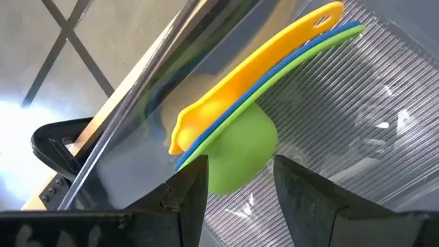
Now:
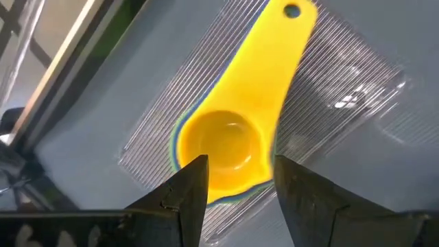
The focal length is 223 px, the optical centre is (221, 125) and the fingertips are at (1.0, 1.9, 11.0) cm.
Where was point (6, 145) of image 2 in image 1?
[71, 154]
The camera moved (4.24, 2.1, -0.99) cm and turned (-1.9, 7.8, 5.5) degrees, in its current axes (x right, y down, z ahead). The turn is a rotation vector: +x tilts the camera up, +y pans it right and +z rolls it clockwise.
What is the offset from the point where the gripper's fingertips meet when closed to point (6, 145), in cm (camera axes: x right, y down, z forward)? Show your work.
In image 1: (71, 154)
Lens distortion: small
Corrected for the turn = (71, 154) rotated by (1.9, -7.8, -5.5) degrees = (27, 167)
Disparity in y = 167 - 145 = 22 px
Pixels from centre = 167 - 125 = 42 px
Depth = (focal length * move down - pixels from centre * move ahead) / disparity = (223 * 2.1 - 42 * (-0.99)) / 22 = (468.3 - (-41.58)) / 22 = 509.88 / 22 = 23.2 cm
Right of the camera ~ -22.7 cm
Down from the camera ~ 2.1 cm
Offset = (right, down, depth) - fingertips = (-22.7, 2.1, 23.2) - (1.0, 1.9, 11.0) = (-23.7, 0.2, 12.2) cm
Between the fingers? no
